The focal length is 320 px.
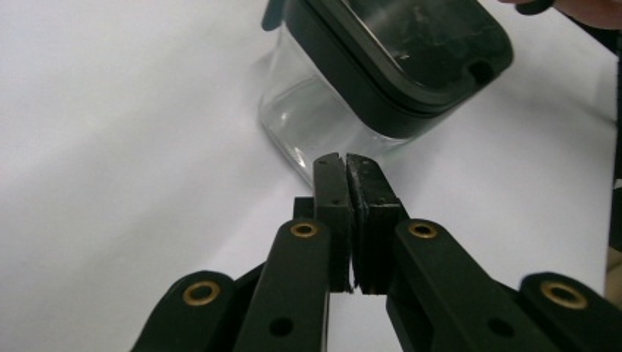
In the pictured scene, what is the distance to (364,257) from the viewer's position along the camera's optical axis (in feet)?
0.26

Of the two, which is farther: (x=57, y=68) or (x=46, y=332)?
(x=57, y=68)

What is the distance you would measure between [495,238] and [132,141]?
21.0cm

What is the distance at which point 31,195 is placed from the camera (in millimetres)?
129

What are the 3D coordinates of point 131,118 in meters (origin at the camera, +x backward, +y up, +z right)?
(-0.155, 0.028, -0.088)

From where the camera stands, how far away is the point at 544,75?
28.7 centimetres

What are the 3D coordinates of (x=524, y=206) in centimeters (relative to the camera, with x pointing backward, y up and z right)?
(-21.3, -2.1, 14.5)

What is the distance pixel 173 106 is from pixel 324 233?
0.13 meters

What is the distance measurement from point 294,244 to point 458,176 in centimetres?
16.9

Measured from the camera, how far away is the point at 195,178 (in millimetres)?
153

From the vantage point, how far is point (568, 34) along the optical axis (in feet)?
1.09

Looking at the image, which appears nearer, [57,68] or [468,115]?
[57,68]

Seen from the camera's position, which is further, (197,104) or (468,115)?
(468,115)

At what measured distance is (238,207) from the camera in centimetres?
15.3

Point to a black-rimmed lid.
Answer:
(382, 72)

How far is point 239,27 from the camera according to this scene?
202mm

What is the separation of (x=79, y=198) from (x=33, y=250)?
24mm

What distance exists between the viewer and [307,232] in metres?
0.08
